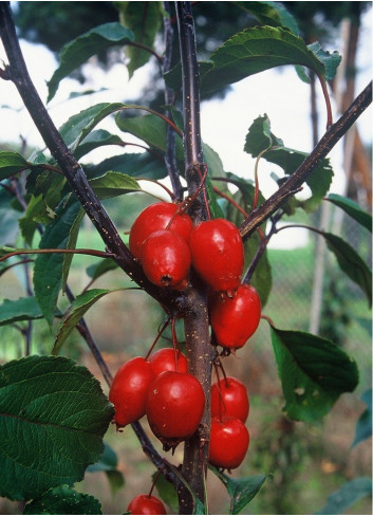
The span of the cluster of red fruit at (207,258) along its longest direction is 3.4 inches.
The distance between the camera and the green leaf at (263,56) comes out to 18.6 inches.
The real-world width of the glossy red fruit at (174,407) is close to 1.2 inches.
The distance of the green leaf at (263,56) from the cluster of red fruit at (207,258) is about 5.2 inches.
